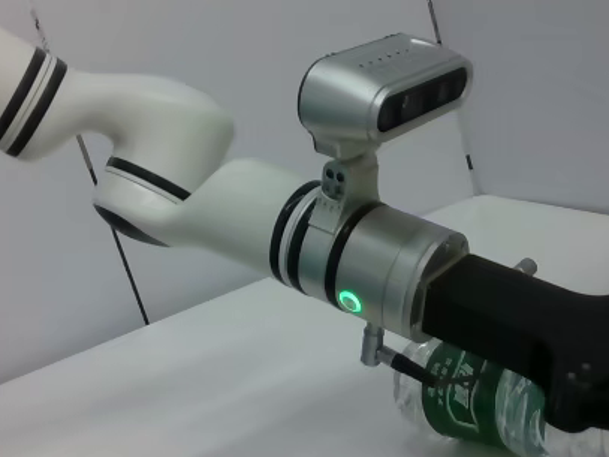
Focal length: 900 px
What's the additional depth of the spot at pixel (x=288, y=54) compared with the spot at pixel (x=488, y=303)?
Around 56.3 centimeters.
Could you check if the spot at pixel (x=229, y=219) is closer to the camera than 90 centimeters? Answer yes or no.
Yes.
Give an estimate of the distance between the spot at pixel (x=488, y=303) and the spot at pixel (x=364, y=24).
Around 64.5 centimeters.
